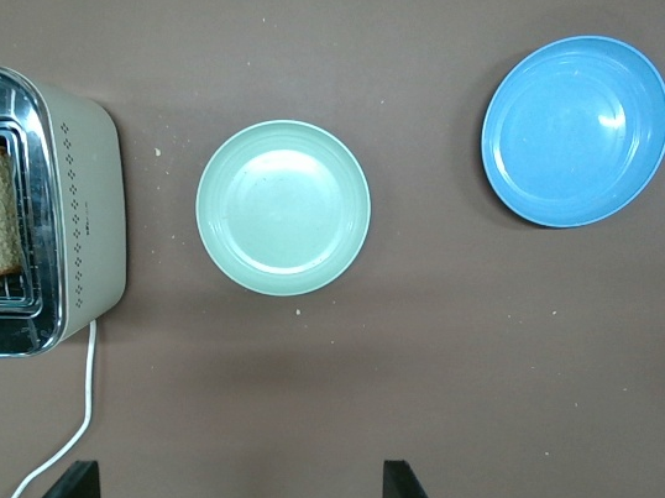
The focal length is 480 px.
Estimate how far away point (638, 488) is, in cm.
62.9
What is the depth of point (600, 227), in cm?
55.6
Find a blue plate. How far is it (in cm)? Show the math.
Location: (572, 141)
Endpoints: (573, 37), (573, 225)
Apparent span = 225 - 37 = 188 px
Physical span ≈ 19.9 cm
Distance from the camera = focal length * physical span / apparent span = 480 * 19.9 / 188 = 50.8 cm
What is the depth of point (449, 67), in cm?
52.7
